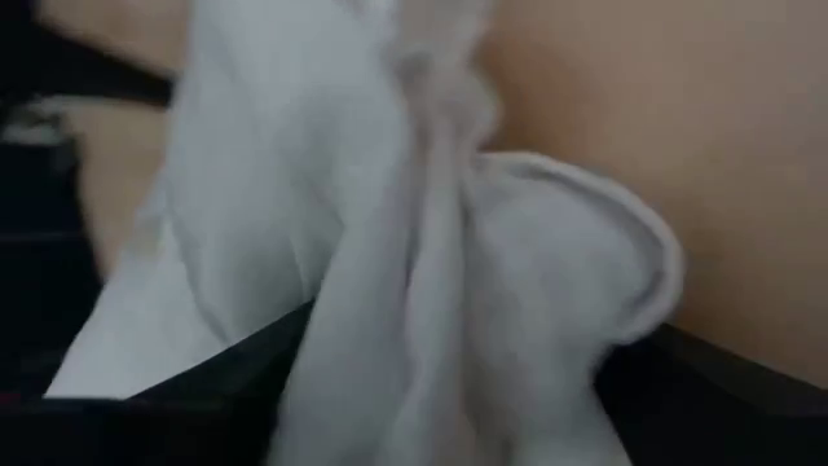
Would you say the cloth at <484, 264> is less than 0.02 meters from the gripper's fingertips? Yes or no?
No
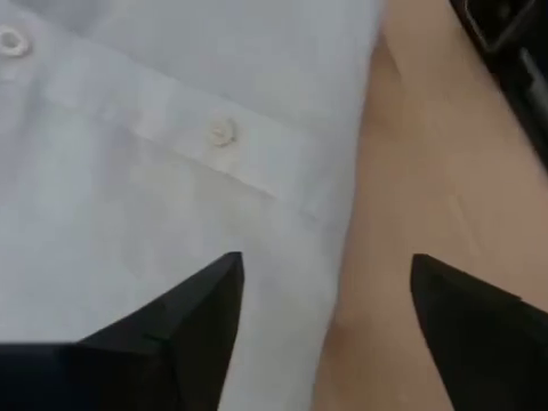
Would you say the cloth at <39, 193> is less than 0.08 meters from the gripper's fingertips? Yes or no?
No
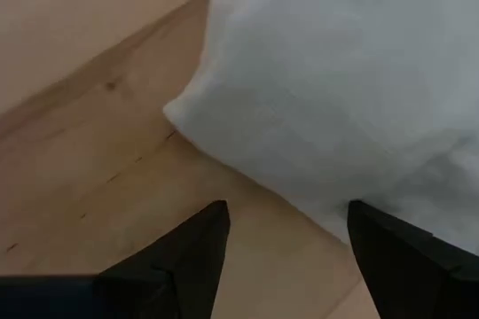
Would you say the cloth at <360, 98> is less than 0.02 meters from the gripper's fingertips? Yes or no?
No
